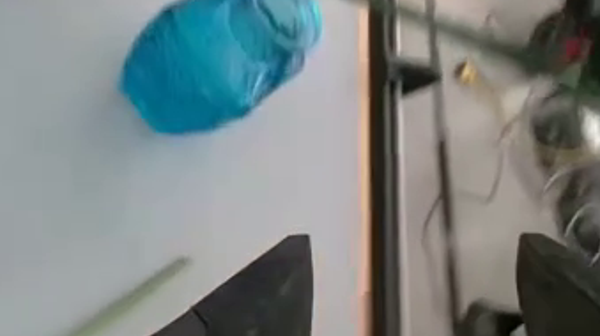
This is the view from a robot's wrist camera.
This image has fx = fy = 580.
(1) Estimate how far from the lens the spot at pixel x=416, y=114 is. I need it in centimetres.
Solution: 244.5 centimetres
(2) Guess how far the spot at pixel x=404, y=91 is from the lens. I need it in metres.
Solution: 0.593 metres
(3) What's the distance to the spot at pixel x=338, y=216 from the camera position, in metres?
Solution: 0.473 metres
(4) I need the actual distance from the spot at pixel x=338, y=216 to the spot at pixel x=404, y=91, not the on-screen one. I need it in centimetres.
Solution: 18.7 centimetres
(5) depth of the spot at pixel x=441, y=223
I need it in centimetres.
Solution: 231.4 centimetres
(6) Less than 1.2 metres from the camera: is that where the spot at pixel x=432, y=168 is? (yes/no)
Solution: no
